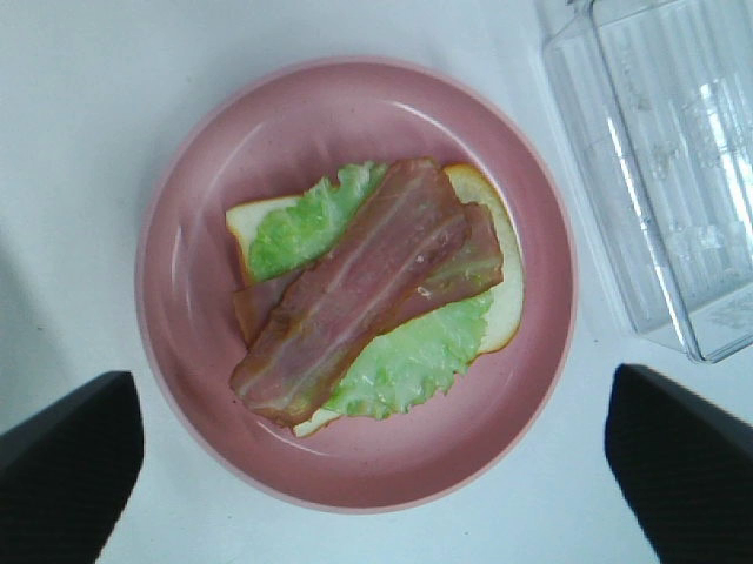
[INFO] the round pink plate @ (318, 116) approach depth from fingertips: 18.6 centimetres
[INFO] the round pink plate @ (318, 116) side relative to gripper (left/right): Left
